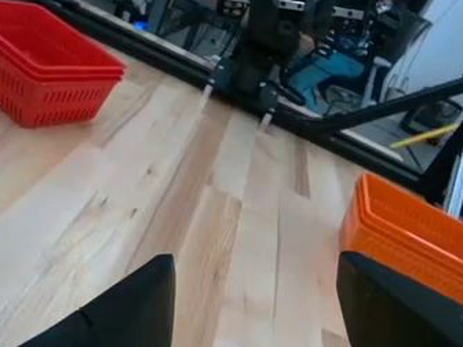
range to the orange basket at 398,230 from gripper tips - 364 mm.
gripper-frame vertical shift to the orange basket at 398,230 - Down by 123 mm.
